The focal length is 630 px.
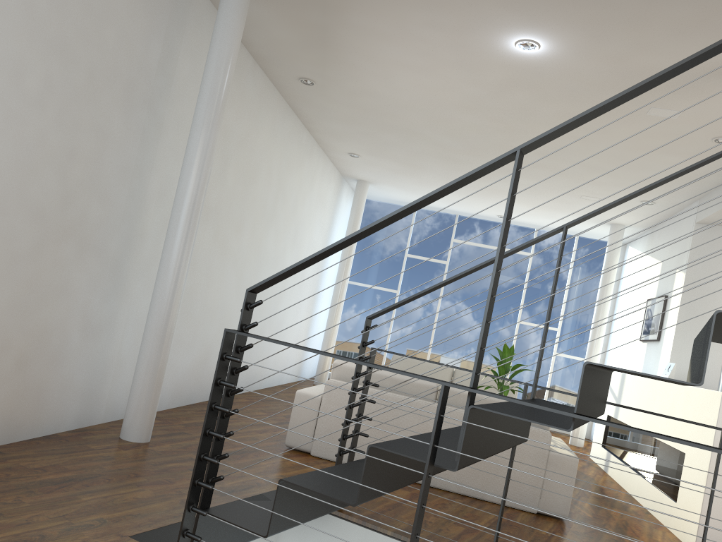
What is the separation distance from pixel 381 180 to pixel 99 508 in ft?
17.6

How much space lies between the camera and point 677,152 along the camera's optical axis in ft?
14.1

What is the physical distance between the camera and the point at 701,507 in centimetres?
326

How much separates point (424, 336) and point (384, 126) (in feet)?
11.6

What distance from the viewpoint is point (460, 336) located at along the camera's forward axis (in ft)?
26.0

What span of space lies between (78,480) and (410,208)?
1.66 metres

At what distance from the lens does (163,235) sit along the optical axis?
139 inches

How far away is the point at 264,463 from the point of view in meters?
3.20

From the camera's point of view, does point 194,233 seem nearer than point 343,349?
Yes

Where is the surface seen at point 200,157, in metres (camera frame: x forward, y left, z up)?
(3.15, 0.81, 0.66)

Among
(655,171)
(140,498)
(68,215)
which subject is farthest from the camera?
(655,171)

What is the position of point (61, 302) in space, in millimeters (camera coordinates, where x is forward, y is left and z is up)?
(2790, 1336, -67)

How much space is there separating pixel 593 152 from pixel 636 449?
7.31 ft

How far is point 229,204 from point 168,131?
1.00 m

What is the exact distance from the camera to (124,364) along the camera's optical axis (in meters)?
3.41

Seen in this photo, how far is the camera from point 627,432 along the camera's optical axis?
16.2 feet

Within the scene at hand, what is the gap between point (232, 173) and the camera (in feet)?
14.0

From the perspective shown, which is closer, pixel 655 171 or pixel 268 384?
pixel 655 171

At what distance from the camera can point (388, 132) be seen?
17.2 ft

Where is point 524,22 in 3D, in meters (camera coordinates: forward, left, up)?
(3.06, -0.80, 1.29)

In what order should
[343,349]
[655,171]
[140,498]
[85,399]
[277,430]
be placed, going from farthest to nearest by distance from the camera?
[343,349], [655,171], [277,430], [85,399], [140,498]

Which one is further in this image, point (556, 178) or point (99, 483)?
point (556, 178)

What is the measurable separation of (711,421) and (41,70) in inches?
142
